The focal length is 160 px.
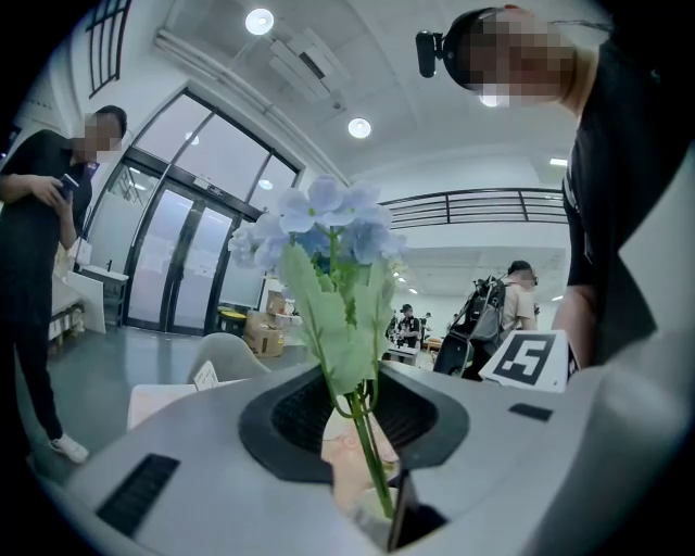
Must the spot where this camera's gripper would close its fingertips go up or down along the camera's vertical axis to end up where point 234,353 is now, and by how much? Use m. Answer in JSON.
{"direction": "down", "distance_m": 0.336}

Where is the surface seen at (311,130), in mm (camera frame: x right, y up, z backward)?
(-1041, 3976, -3419)

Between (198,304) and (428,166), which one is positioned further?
(428,166)

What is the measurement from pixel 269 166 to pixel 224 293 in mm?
3201

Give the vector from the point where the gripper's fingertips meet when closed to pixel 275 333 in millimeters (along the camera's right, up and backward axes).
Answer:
(-1300, -893, -2499)

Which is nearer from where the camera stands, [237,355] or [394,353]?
[237,355]

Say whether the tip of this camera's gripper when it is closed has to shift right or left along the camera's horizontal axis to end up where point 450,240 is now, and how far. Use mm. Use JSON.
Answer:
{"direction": "right", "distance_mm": 1792}

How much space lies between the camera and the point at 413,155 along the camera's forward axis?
3531mm

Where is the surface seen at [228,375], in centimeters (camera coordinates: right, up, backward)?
(-61.2, -48.4, -64.2)

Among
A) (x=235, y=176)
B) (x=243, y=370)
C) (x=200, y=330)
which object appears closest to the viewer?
(x=243, y=370)

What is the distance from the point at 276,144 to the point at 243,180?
1.318 meters

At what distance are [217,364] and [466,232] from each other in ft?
11.589

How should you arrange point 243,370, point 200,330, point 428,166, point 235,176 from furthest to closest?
point 428,166
point 235,176
point 200,330
point 243,370

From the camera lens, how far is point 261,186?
128.18 inches

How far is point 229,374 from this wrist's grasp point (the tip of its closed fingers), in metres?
0.923

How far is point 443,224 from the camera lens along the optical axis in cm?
277.1

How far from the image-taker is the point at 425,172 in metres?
3.458

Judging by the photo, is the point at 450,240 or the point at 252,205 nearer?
the point at 450,240

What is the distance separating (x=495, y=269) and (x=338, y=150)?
5432mm

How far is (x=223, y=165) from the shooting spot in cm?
245.2

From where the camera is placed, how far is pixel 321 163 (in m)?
4.017

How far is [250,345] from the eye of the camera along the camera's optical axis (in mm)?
2494

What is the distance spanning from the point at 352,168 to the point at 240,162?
10.271 feet

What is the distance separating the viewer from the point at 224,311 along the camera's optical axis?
2.697 meters

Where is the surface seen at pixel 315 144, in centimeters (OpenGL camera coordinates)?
(-89.0, 346.2, -346.6)

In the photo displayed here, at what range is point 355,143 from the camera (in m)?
3.749

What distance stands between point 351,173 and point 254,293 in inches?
173.89
